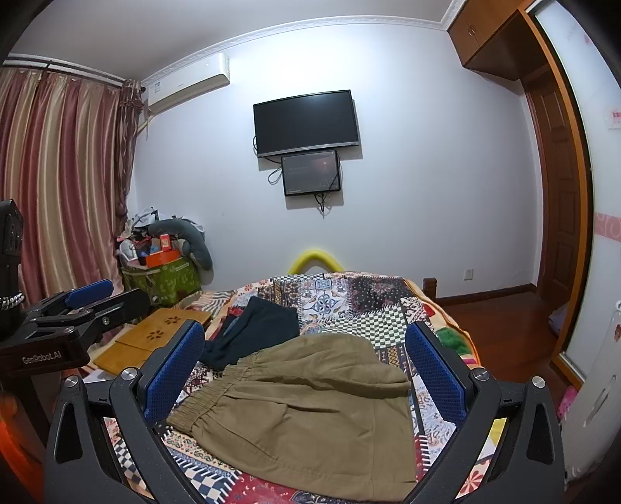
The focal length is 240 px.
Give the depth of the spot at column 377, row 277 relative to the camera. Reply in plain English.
The estimated depth of the spot at column 377, row 277 from the camera is 101.2 centimetres.
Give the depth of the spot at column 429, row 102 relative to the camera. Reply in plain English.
The estimated depth of the spot at column 429, row 102 from the camera is 136.7 centimetres.
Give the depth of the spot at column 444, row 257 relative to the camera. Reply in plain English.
The estimated depth of the spot at column 444, row 257 from the camera is 165.4 centimetres.
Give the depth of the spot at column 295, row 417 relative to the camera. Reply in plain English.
The estimated depth of the spot at column 295, row 417 from the camera is 30.6 centimetres.
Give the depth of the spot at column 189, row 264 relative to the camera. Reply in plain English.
The estimated depth of the spot at column 189, row 264 from the camera is 180.7 centimetres.
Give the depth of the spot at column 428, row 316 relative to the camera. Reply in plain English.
The estimated depth of the spot at column 428, row 316 from the camera is 64.6 centimetres.
